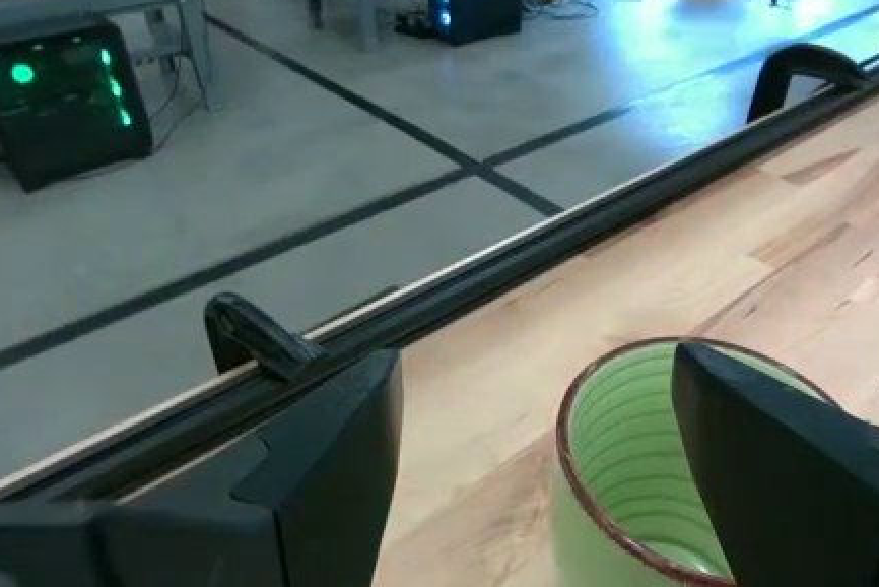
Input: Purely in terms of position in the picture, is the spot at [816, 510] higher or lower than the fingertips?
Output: lower
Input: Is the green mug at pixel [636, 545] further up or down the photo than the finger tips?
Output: down
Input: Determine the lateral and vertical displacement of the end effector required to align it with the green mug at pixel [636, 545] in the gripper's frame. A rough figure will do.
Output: right: 1 in; down: 3 in
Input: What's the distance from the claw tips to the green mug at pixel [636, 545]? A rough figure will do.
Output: 3 in
